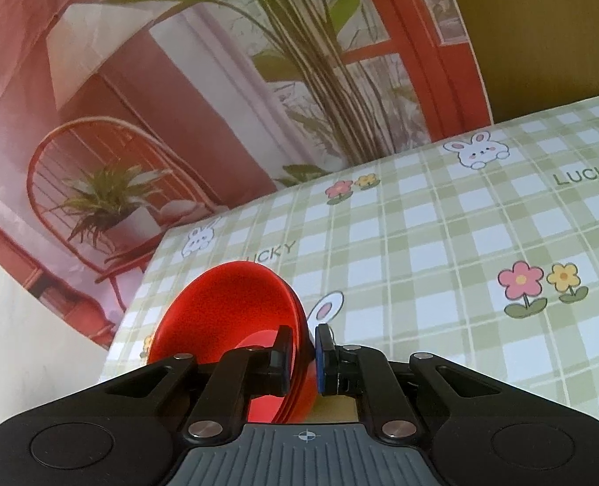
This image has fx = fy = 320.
### What distance separates pixel 335,23 from the camera? Answer in mm.
370 mm

### How far off is pixel 61,336 from pixel 137,300? Answer in mm.
670 mm

### What's the depth of pixel 508,24 in this frame? Answer in mm.
323 mm

### How distant is pixel 508,24 from pixel 502,133? Answer in mm.
172 mm

### depth from camera for pixel 137,300
Answer in mm.
529 mm

### Find which of pixel 61,336 and pixel 103,90 lies farther from the camera.
pixel 61,336

### How far is pixel 234,44 from where the picture was taken? Answer in mm.
398 mm

### From where this photo was taken, how far away is pixel 502,133? Answer in mm.
384 mm

